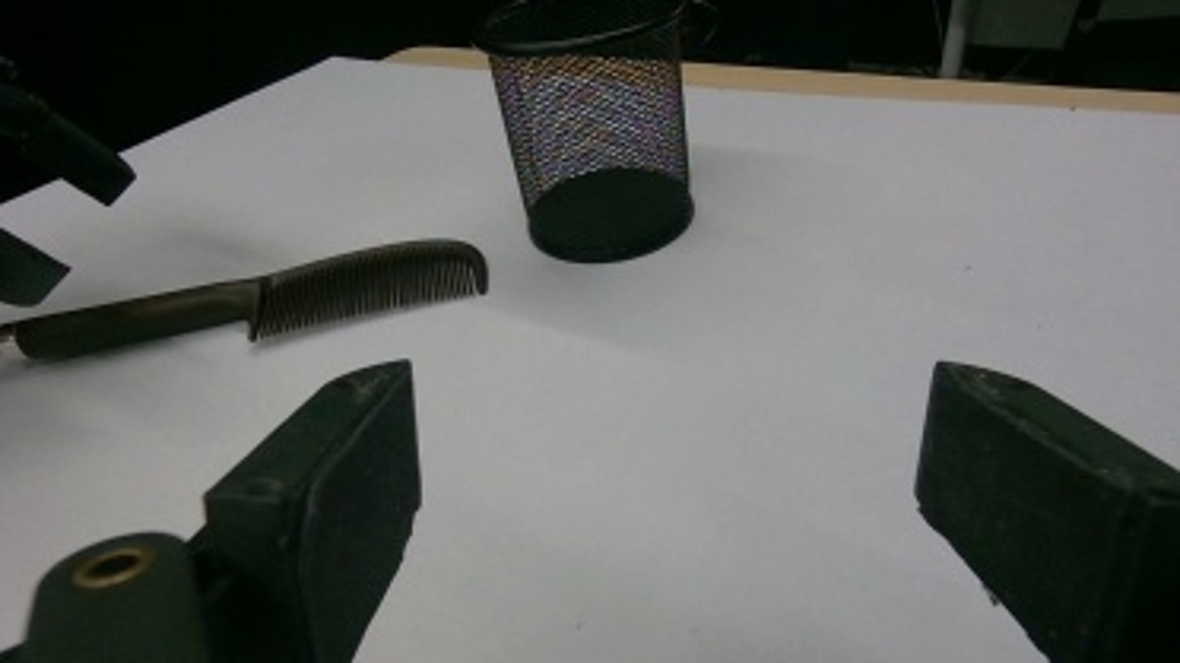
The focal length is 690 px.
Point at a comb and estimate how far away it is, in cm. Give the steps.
Pixel: (255, 302)
Edge pixels: (20, 355), (483, 259)
Size in pixels = sqrt((483 - 20)^2 + (355 - 259)^2) = 473 px
Physical size: about 21.2 cm
Depth = focal length * physical size / size in pixels = 690 * 21.2 / 473 = 30.9 cm
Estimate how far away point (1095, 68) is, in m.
0.880
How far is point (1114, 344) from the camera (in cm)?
23.6
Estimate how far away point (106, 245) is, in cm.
40.4
